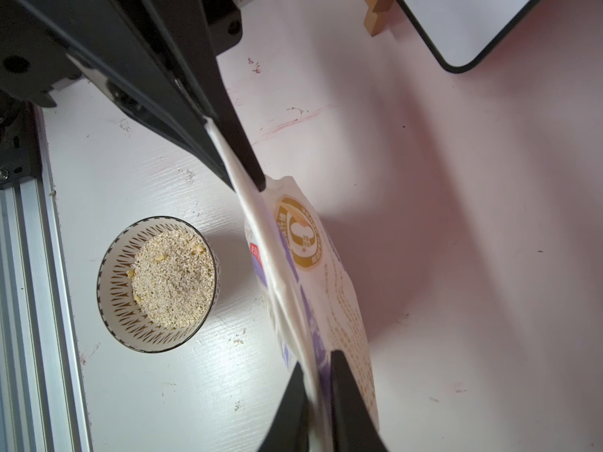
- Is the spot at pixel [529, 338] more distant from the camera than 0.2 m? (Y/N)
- Y
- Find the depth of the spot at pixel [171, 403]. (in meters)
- It's 0.286 m away.
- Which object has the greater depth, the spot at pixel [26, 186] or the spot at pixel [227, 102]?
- The spot at pixel [26, 186] is farther.
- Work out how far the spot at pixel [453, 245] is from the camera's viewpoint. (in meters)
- It's roughly 0.266 m from the lens.
